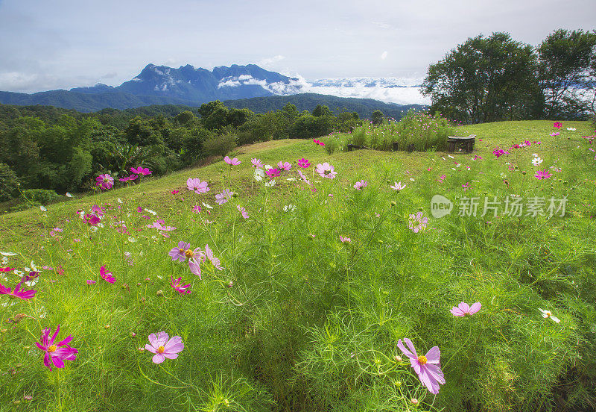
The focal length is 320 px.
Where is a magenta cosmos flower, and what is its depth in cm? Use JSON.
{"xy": [425, 365], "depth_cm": 37.6}
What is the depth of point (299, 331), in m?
0.445
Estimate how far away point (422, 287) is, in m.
0.440
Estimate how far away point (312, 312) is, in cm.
44.7
